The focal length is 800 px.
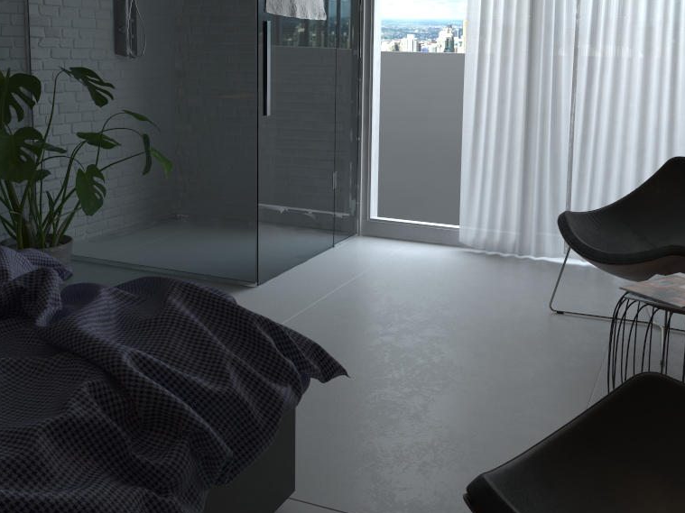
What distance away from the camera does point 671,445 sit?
5.54 feet

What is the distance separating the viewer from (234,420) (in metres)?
1.57

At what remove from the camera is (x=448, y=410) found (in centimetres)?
265

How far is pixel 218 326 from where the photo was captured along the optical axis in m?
1.73

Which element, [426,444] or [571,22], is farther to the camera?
[571,22]

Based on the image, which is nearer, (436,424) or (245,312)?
(245,312)

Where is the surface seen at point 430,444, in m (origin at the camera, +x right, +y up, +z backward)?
(0.26, -0.55, -2.44)

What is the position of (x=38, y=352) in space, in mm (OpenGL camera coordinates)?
(-613, -189, -1683)

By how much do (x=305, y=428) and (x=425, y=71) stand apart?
2676mm

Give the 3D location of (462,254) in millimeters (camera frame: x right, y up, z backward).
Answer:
(681, 10, -4527)

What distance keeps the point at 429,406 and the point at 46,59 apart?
2.80 metres

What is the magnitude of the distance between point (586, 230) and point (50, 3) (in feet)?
9.53

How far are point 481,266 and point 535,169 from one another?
63 centimetres

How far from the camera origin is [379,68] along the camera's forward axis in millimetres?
4710

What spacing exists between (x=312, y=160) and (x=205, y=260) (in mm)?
781

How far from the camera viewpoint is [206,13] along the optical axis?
369cm

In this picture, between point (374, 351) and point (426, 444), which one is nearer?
point (426, 444)

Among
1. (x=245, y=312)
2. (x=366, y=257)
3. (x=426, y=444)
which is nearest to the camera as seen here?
(x=245, y=312)

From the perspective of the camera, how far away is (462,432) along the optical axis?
8.23ft

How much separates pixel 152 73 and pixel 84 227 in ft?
3.11

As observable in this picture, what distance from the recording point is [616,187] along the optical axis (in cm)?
417

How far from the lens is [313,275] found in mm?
4113

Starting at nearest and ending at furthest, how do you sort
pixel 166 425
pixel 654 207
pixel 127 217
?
pixel 166 425 → pixel 654 207 → pixel 127 217
